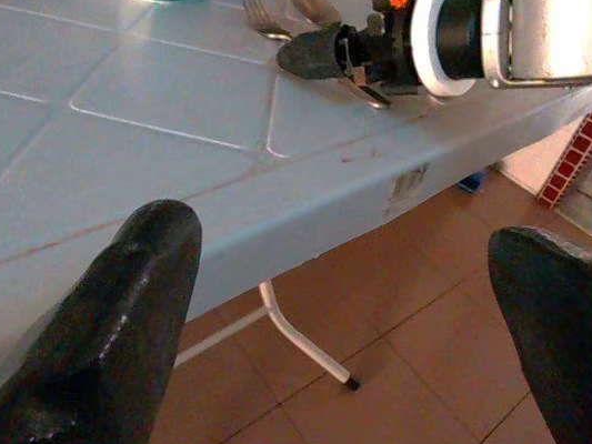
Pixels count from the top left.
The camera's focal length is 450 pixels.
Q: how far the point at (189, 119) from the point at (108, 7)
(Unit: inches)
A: About 7.0 inches.
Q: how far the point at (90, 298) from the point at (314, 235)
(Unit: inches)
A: About 5.5 inches.
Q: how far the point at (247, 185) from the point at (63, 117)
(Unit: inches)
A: About 4.0 inches.
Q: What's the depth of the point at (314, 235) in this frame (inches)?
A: About 7.9 inches.
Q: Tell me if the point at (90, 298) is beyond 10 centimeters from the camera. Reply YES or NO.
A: NO.
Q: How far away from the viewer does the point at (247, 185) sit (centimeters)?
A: About 20.0 centimeters.
